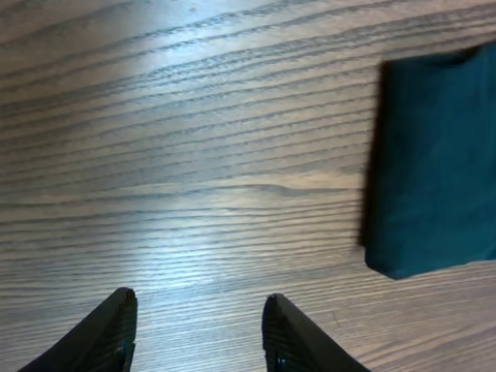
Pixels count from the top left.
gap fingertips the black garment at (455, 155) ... 192 millimeters.
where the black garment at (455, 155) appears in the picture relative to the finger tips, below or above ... Above.
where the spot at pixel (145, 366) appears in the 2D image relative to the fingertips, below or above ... Below.
